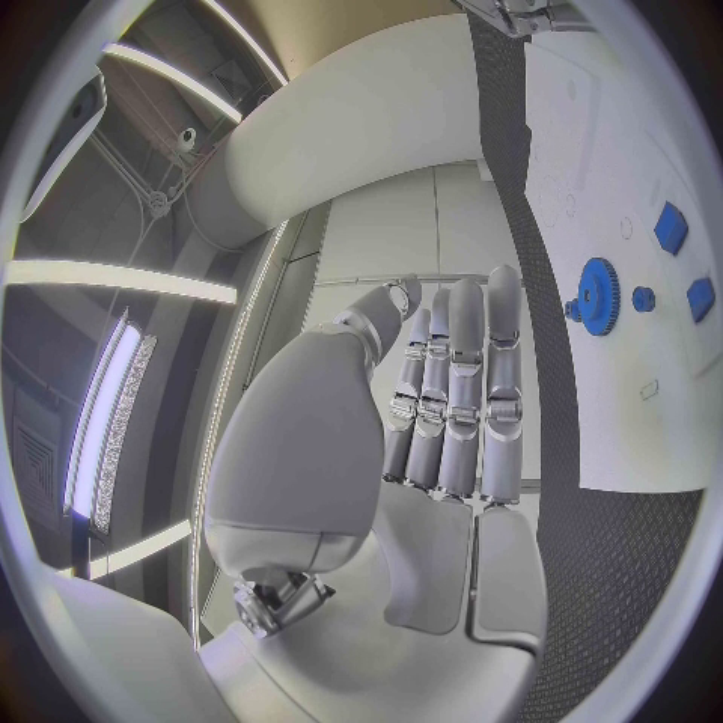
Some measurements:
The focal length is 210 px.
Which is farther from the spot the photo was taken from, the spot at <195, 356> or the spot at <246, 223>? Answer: the spot at <246, 223>
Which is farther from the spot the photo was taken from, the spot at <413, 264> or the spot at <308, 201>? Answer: the spot at <308, 201>
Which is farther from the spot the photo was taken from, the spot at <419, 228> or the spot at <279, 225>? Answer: the spot at <279, 225>
